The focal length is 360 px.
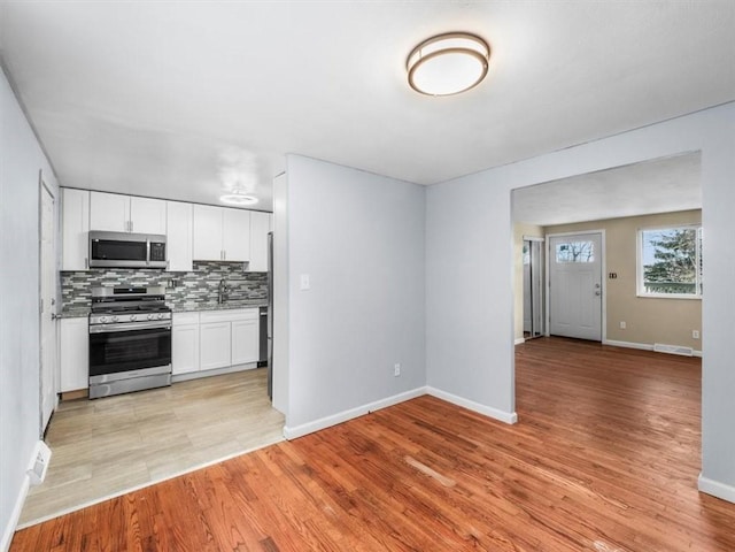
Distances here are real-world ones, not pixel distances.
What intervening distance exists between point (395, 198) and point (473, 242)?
0.91 metres

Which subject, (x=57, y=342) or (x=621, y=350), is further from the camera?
(x=621, y=350)

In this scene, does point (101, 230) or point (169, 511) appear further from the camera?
point (101, 230)

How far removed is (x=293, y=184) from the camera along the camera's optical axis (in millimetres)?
2969

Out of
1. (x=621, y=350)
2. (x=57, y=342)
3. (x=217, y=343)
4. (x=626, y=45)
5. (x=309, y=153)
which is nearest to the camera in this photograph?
(x=626, y=45)

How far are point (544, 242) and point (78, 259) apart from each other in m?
7.86

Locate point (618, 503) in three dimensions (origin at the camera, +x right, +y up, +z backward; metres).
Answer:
(1.47, -1.33, -2.09)

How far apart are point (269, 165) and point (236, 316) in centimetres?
245

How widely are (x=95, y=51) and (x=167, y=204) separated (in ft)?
10.3

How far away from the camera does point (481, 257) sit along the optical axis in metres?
3.44

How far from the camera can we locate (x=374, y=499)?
2.15 meters

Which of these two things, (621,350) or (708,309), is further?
(621,350)

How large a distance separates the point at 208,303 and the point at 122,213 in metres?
1.53

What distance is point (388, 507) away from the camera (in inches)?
81.6

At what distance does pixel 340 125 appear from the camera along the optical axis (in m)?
2.41

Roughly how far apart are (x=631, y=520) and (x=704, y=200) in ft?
6.29

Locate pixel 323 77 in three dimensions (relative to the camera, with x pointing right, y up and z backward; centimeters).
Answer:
(-22, 100, -180)

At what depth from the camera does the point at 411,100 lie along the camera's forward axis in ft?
6.71

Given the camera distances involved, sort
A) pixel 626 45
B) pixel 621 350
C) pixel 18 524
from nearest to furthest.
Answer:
pixel 626 45, pixel 18 524, pixel 621 350

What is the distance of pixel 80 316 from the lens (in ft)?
12.6

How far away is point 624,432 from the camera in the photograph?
300cm

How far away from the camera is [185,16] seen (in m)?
1.37

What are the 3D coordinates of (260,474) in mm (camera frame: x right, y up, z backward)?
(-733, -1352, -2428)
